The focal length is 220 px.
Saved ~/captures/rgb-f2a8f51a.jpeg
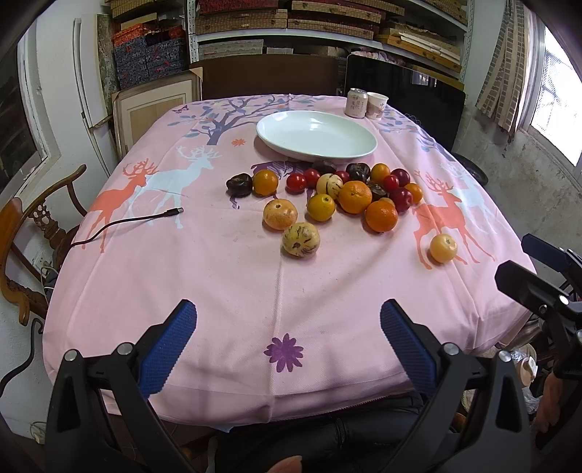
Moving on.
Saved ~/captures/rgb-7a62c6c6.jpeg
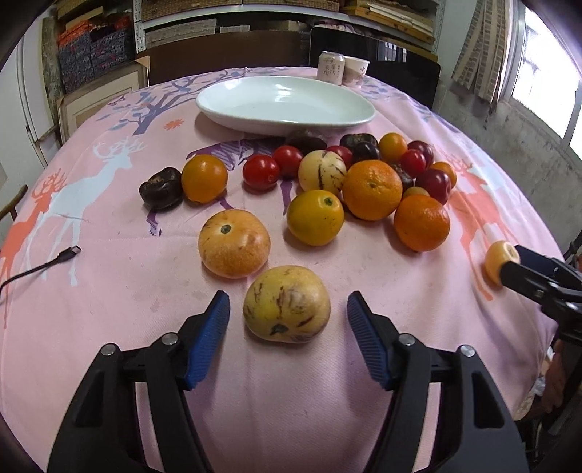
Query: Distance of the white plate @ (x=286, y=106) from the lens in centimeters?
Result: 30.6
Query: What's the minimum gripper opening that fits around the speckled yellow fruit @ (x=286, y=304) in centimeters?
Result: 4.0
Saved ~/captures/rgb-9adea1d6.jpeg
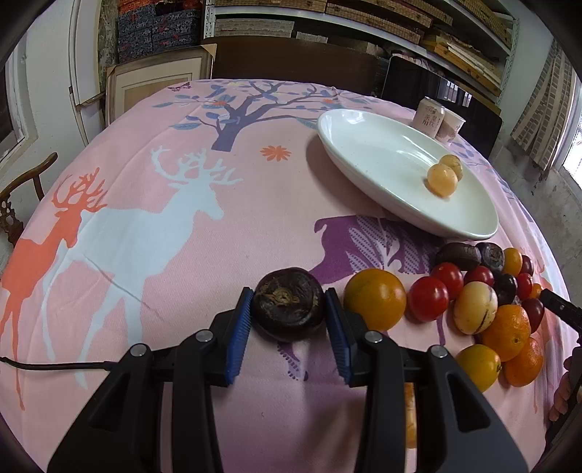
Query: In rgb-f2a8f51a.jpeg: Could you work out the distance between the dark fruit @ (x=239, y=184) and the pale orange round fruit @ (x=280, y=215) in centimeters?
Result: 9.5
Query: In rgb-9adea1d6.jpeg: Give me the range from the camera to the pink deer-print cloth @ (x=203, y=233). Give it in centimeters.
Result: 15.2
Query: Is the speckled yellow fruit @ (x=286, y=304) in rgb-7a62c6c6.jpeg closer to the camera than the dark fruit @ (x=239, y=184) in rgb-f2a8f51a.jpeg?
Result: Yes
